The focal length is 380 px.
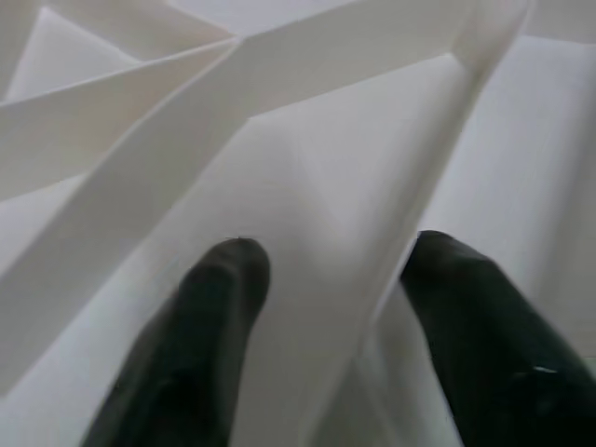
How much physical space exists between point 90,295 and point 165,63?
0.073m

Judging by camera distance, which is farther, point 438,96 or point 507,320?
point 438,96

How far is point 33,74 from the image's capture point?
0.510 feet

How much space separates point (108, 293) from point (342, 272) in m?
0.070

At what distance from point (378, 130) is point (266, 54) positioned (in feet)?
0.156

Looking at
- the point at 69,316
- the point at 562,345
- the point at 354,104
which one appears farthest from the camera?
the point at 354,104

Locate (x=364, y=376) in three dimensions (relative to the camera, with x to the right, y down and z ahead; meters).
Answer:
(0.015, 0.035, 0.086)

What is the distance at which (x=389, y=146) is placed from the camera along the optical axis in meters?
0.135

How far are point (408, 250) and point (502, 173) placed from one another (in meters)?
0.059

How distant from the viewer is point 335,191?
0.130 meters

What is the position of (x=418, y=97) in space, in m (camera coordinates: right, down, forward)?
(0.045, -0.047, 0.145)

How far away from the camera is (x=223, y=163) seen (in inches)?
5.32

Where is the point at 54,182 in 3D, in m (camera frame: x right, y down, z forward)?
(-0.078, -0.012, 0.121)

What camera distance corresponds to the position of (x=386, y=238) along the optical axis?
0.380 feet

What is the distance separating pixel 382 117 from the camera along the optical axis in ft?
0.461

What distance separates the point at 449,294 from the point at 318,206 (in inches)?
2.40

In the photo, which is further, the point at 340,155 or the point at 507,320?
the point at 340,155

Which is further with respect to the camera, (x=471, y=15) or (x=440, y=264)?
(x=471, y=15)

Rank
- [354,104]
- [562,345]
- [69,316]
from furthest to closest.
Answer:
[354,104], [69,316], [562,345]

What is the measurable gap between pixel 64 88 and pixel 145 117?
24 millimetres

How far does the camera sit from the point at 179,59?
11.9 cm

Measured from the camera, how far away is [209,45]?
123mm

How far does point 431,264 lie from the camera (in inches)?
3.21
